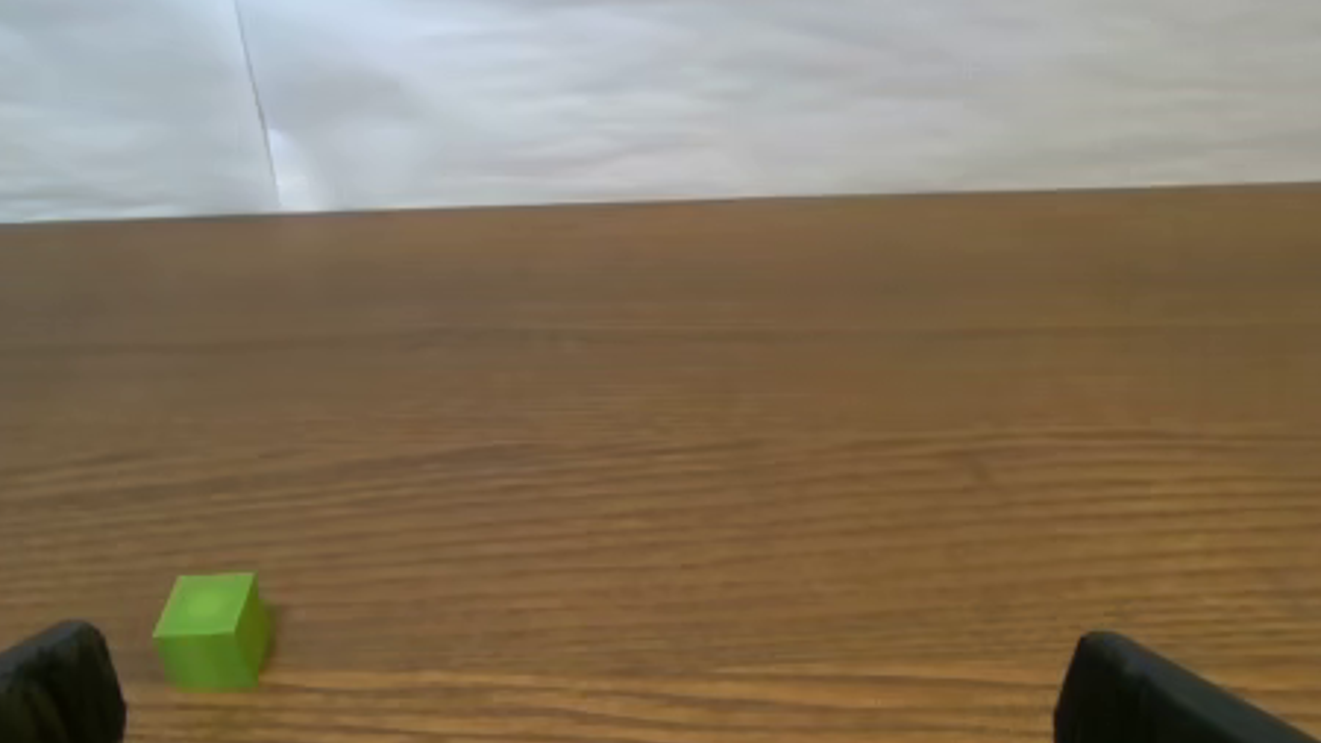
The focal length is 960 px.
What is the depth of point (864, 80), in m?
0.59
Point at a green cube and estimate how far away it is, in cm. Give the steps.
Position in the image: (212, 626)
Endpoints: (154, 631), (268, 631)
Apparent span = 268 - 154 = 114 px
True span ≈ 3.5 cm
Depth = focal length × true span / apparent span = 960 × 3.5 / 114 = 29.5 cm
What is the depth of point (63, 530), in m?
0.39
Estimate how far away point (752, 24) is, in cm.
57.3
